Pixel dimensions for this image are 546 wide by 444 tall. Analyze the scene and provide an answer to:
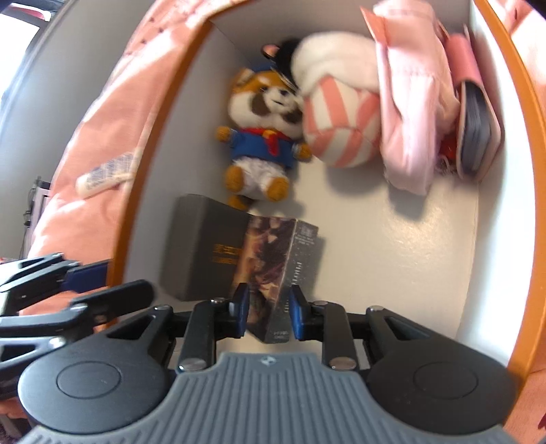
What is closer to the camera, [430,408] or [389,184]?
[430,408]

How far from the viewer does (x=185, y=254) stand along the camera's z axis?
6.98 inches

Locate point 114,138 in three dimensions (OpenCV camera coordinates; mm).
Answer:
(-244, -146, 335)

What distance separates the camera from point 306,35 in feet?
0.614

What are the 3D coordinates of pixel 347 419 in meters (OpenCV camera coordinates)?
(0.014, 0.034, 0.035)

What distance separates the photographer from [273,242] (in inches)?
6.95

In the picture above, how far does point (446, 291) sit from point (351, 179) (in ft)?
0.365

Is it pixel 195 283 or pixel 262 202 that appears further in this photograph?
pixel 262 202

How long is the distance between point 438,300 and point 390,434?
146mm

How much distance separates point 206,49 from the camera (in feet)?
0.641

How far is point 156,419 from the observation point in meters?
0.034

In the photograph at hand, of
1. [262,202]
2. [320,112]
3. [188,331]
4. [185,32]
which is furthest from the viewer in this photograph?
[185,32]

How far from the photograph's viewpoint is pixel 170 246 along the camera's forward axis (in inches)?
7.54

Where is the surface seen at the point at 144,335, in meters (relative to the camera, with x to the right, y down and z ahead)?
(-0.038, 0.032, 0.067)

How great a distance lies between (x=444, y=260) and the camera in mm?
144

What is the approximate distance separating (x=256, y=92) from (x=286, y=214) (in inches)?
4.47

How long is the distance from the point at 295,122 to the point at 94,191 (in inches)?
11.74

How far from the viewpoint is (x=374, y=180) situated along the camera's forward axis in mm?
181

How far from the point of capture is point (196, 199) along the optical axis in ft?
0.594

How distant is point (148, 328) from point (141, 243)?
127 millimetres

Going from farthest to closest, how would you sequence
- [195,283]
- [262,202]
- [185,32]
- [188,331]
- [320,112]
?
[185,32]
[262,202]
[195,283]
[320,112]
[188,331]

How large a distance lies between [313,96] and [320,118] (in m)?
0.019

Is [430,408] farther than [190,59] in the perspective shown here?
No
